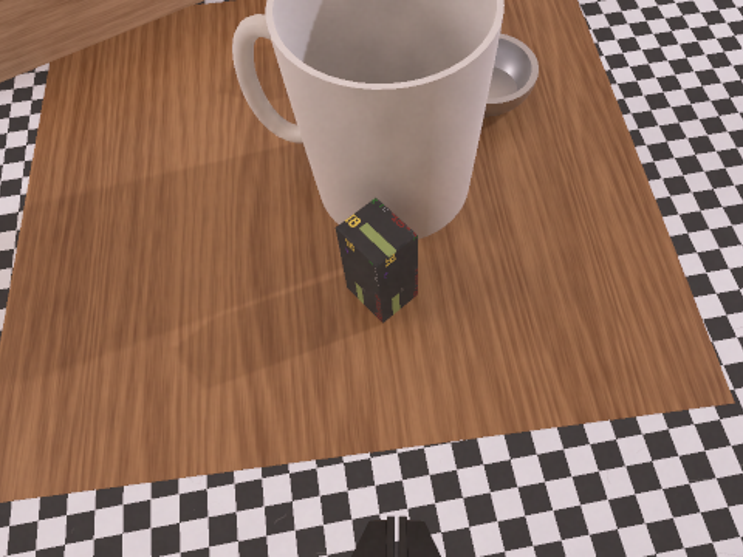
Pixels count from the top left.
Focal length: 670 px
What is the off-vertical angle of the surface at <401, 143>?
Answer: 3°
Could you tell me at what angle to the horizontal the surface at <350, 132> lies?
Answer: 87°
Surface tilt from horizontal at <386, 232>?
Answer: 0°
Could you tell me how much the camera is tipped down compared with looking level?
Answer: 61°
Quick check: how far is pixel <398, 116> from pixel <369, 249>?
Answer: 0.06 metres
